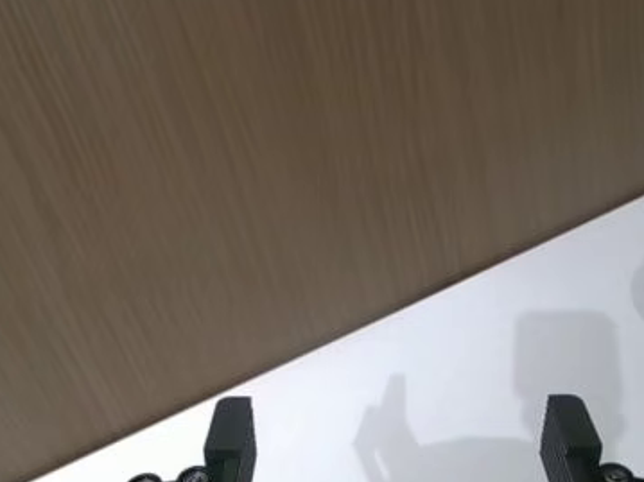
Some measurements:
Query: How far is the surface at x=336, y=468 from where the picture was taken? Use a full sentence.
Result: The picture puts the surface at x=336, y=468 at a depth of 32.1 cm.
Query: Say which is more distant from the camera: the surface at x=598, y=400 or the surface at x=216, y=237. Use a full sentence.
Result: As for the surface at x=598, y=400 and the surface at x=216, y=237, the farther away is the surface at x=216, y=237.
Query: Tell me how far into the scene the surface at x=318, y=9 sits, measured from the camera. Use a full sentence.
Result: The surface at x=318, y=9 appears at a camera distance of 34.9 cm.
